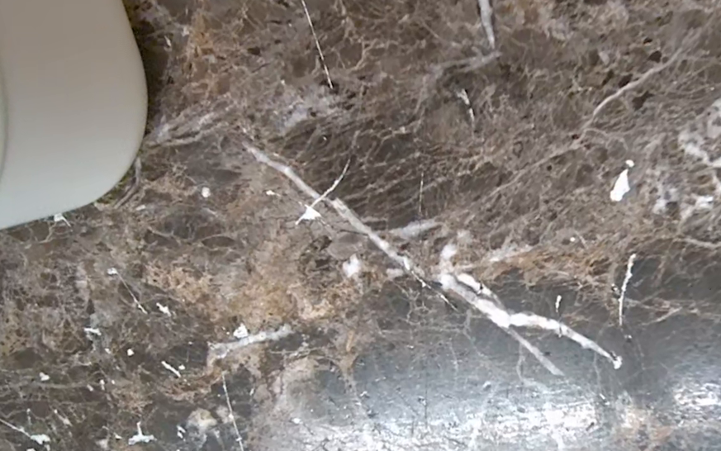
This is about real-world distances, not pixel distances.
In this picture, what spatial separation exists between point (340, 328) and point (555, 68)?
0.132m

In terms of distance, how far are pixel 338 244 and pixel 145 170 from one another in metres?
0.088

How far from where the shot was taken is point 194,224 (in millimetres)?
261

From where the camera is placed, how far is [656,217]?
0.191 m

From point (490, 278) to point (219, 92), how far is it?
129 millimetres

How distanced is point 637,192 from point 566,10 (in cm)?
6.6

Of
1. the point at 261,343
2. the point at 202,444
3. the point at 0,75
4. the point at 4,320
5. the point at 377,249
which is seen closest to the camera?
the point at 0,75

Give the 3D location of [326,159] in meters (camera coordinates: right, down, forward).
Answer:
(-0.011, -0.024, 0.235)

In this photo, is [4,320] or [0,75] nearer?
[0,75]

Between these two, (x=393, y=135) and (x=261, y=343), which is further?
(x=261, y=343)

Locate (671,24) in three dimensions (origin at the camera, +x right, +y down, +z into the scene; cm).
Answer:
(10.8, -6.6, 18.0)

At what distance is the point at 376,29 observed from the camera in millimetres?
219

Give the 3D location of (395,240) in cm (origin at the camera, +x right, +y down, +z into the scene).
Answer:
(1.6, 0.6, 23.0)

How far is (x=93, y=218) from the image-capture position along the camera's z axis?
27.8 cm

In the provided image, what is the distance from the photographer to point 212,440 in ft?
0.919

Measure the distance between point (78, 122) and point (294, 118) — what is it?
7.0 centimetres

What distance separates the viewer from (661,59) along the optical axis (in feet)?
0.602

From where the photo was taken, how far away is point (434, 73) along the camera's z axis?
8.41 inches

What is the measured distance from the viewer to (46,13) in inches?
8.06

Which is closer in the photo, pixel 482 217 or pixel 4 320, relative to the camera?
pixel 482 217

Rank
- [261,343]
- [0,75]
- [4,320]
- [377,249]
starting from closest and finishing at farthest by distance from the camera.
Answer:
[0,75]
[377,249]
[261,343]
[4,320]

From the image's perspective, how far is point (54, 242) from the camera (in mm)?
288

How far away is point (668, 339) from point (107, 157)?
22.2 cm
